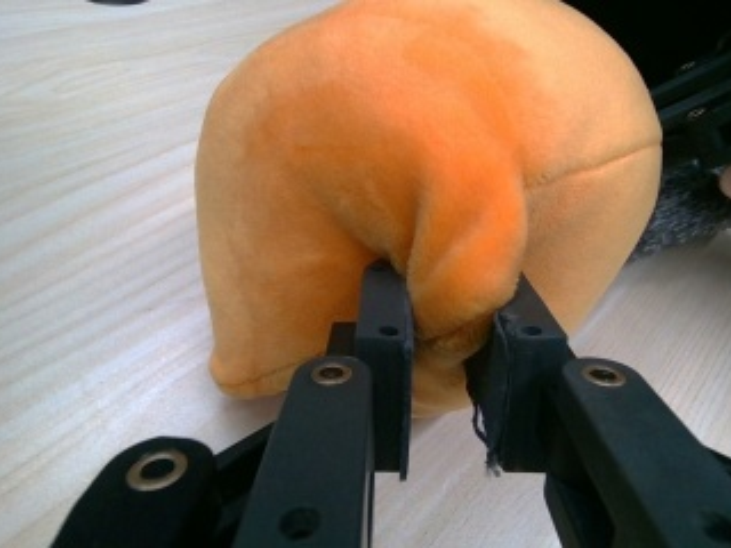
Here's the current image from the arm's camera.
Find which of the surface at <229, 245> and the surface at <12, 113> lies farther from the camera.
The surface at <12, 113>
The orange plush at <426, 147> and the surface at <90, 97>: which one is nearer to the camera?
The orange plush at <426, 147>
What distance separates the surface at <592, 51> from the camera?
10 cm
